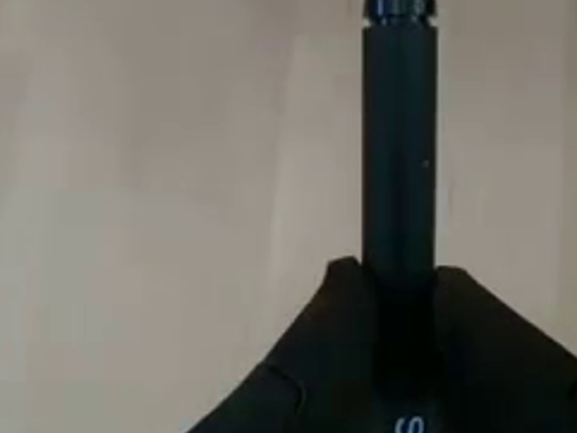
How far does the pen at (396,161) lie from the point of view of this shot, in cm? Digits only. 9.2
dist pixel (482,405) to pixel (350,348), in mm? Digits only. 14
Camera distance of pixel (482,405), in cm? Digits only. 7.2
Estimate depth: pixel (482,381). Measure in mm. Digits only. 73
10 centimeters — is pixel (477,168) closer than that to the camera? no
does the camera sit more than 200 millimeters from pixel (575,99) yes
